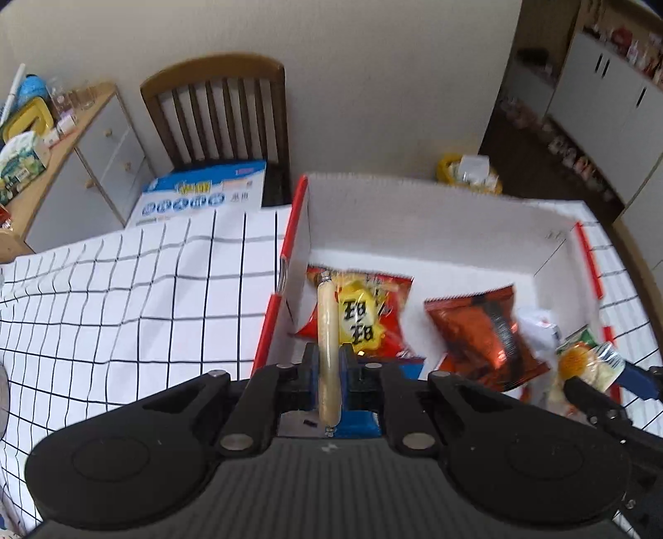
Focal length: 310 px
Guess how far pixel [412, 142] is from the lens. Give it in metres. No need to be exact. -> Somewhere near 1.07 m.
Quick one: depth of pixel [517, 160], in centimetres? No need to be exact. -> Close to 163 cm.
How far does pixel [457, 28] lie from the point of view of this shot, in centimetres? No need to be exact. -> Looks like 66 cm.
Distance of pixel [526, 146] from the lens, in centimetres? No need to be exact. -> It's about 172 cm away.
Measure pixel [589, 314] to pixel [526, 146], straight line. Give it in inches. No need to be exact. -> About 84 in, straight-line.
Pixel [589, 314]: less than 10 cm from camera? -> Nope.
